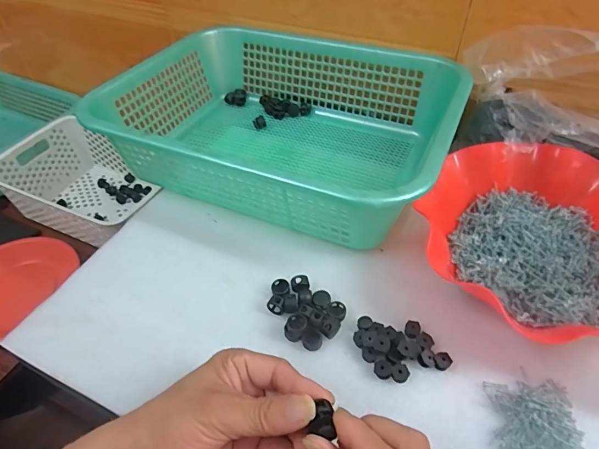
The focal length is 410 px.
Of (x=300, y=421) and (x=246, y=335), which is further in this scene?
(x=246, y=335)

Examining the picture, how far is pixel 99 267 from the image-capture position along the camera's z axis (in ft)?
1.36

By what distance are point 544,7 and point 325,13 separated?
255 mm

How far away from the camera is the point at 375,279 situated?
397 mm

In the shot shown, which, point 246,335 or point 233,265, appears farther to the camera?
point 233,265

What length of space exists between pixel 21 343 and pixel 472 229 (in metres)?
0.43

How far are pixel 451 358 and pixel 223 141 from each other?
0.38 m

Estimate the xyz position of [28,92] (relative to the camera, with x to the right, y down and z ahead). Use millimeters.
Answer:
(-675, -329, 1018)

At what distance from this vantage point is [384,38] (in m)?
0.53

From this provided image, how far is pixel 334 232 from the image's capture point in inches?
15.74

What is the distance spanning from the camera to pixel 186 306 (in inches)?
15.40

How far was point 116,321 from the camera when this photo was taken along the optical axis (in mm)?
381

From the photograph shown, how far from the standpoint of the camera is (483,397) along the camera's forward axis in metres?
0.32

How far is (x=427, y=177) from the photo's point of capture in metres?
0.34

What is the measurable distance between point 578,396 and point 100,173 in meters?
0.87

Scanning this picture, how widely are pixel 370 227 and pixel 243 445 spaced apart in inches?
8.17

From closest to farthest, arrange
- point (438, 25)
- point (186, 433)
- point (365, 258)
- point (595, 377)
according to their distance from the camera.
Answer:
1. point (186, 433)
2. point (595, 377)
3. point (365, 258)
4. point (438, 25)

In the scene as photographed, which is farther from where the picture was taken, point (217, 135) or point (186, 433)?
point (217, 135)

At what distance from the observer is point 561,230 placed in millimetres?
400

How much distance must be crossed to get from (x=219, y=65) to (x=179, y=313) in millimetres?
397

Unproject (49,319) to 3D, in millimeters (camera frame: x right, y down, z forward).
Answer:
(-230, 87, 377)

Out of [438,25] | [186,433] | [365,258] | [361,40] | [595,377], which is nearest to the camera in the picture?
[186,433]

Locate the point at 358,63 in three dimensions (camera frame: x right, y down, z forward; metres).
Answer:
(0.079, -0.217, 0.550)
